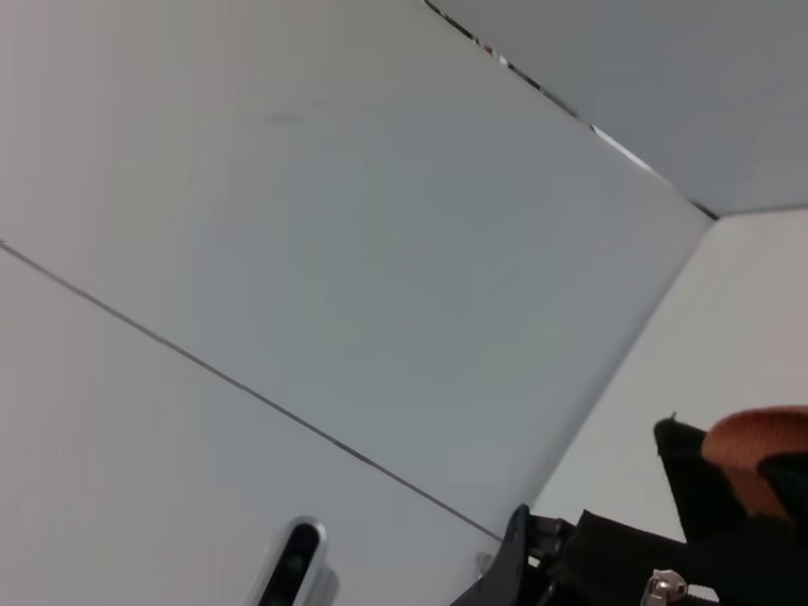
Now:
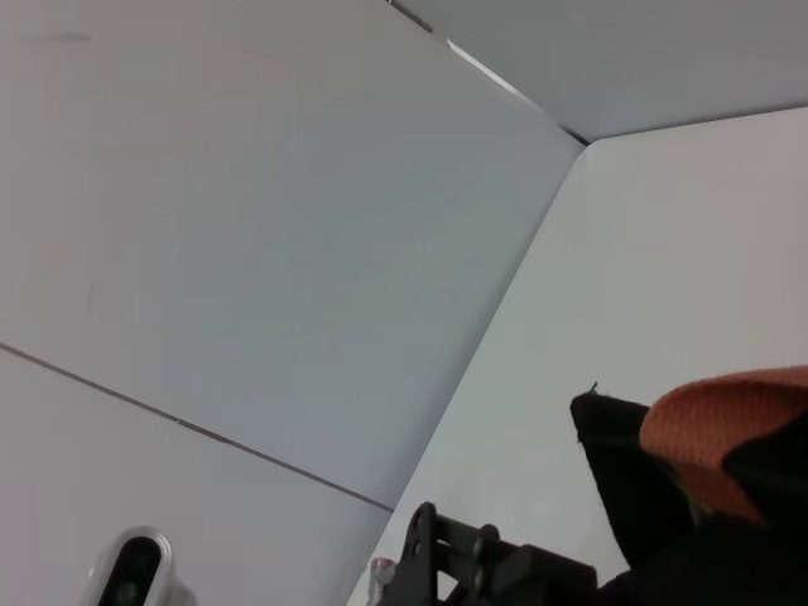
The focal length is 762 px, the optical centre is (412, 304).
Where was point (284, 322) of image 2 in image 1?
[425, 360]
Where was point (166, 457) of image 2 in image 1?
[317, 467]
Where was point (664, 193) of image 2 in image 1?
[785, 269]
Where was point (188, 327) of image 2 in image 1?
[345, 357]
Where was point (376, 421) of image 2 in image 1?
[500, 458]
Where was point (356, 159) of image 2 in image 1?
[499, 222]
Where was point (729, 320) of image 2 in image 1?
out of view
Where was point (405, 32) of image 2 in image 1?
[552, 115]
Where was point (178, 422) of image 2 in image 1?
[330, 438]
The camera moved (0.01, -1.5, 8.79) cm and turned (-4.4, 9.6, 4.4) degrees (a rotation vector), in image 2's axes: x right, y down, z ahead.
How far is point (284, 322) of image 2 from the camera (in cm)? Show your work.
Match in image 1: (425, 360)
Lens distortion: small
With the camera's turn undone = (425, 360) rotated by (4.4, -9.6, -4.4) degrees = (299, 305)
Parallax in y = 305 - 322 = -17 px
Pixels from centre = 305 - 304 = 1 px
Depth = (focal length * move down - pixels from centre * move ahead) / parallax = (762 * (-1.5) - 1 * 8.79) / (-17) = (-1143 - 8.79) / (-17) = -1151.79 / (-17) = 67.8 cm
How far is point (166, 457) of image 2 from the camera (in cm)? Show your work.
Match in image 1: (317, 467)
Lens distortion: small
With the camera's turn undone = (317, 467) rotated by (4.4, -9.6, -4.4) degrees = (197, 423)
Parallax in y = 423 - 457 = -34 px
Pixels from centre = 423 - 304 = 119 px
Depth = (focal length * move down - pixels from centre * move ahead) / parallax = (762 * (-1.5) - 119 * 8.79) / (-34) = (-1143 - 1046.01) / (-34) = -2189.01 / (-34) = 64.4 cm
